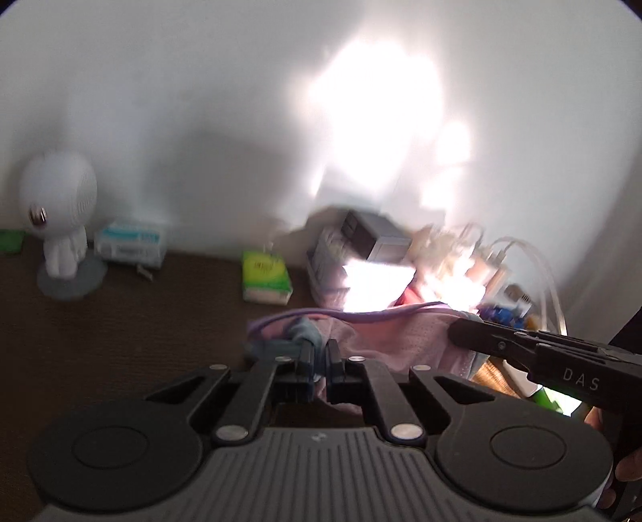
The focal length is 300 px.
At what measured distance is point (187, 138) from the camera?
0.275 metres

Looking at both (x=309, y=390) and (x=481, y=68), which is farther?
(x=481, y=68)

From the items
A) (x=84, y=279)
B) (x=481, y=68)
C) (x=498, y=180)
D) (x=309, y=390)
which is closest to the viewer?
(x=309, y=390)

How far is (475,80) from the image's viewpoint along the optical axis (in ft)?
0.953

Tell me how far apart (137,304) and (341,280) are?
218mm

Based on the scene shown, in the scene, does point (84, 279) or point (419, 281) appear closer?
point (84, 279)

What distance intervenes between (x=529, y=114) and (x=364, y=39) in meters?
0.282

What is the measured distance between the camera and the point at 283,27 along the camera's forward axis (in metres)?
0.225

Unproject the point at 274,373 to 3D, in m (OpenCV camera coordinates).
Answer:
(-0.015, 0.032, 0.091)

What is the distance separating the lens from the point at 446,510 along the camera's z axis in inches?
1.40

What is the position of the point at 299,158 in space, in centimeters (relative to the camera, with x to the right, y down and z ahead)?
(-2.5, -12.8, 32.0)

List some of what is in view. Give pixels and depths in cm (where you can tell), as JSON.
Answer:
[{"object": "bench", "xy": [120, 321], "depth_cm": 23.4}, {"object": "pink garment", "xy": [384, 341]}]

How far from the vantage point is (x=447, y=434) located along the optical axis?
5.6cm

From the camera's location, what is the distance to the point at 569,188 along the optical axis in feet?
1.427

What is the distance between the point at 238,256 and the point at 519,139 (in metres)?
0.450

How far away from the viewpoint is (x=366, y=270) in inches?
13.10

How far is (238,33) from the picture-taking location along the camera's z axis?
0.719ft
